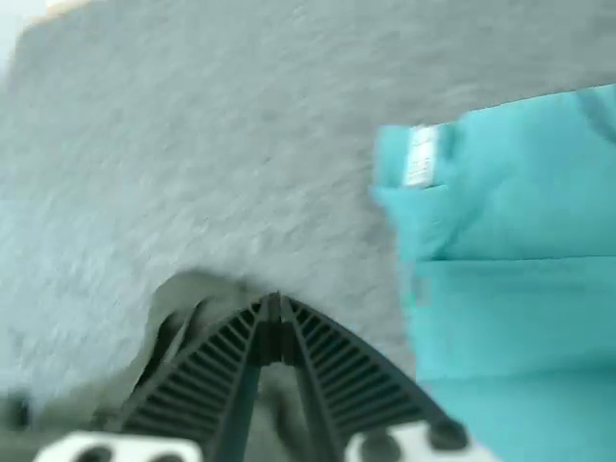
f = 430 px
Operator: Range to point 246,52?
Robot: 35.1 cm
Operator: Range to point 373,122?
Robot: 28.9 cm
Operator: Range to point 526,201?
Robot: 24.0 cm
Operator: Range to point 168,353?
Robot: 27.3 cm
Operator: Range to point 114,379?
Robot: 29.8 cm
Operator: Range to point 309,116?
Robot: 30.9 cm
